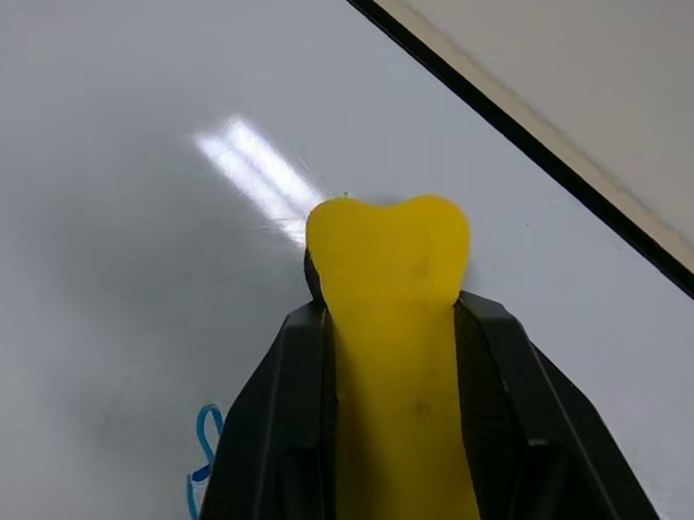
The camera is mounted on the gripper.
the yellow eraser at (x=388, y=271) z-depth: 9.5 centimeters
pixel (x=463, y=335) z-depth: 8.7 centimeters
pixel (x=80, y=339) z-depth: 12.6 centimeters
